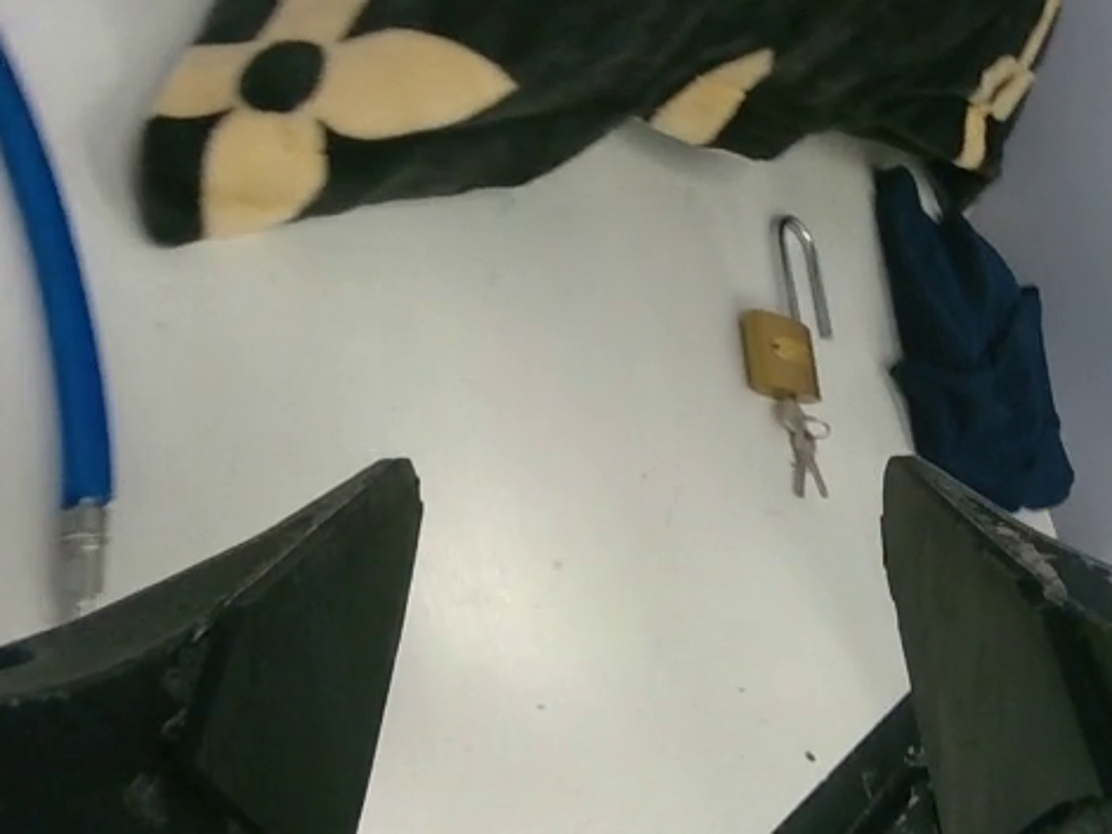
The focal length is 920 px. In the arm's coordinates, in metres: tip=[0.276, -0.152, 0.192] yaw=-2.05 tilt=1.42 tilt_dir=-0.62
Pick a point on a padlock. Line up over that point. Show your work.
Padlock: at (775, 343)
Going straight down, the gripper lands at: (197, 636)
Error right in the image ≈ 0.269 m
Error up in the image ≈ 0.194 m
Image right, in the arm's axes = (cos(yaw), sin(yaw)) = (cos(-2.05), sin(-2.05)) = (-0.461, -0.887)
Image up, in the arm's axes = (-sin(yaw), cos(yaw)) = (0.887, -0.461)
Move = error right * image right + error up * image up = 0.269 * (-0.461, -0.887) + 0.194 * (0.887, -0.461) = (0.048, -0.328) m
New position = tip + move = (0.276, -0.152) + (0.048, -0.328) = (0.324, -0.480) m
Length of the move = sqrt(0.048^2 + (-0.328)^2) = 0.331 m
Lined up before the move (within 0.02 m)? 0.331 >= 0.02, so no
